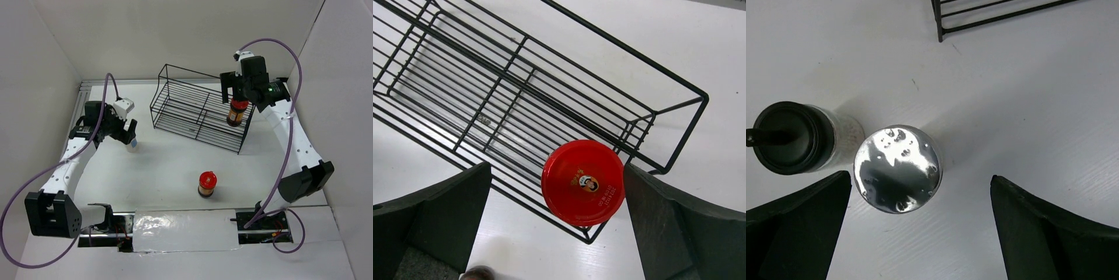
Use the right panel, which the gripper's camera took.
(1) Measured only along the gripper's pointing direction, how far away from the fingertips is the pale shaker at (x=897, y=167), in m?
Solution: about 0.015 metres
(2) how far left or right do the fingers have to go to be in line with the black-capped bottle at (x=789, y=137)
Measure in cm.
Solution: left: 10.7 centimetres
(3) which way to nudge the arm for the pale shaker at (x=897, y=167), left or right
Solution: left
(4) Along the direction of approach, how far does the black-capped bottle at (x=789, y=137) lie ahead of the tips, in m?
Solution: about 0.056 metres
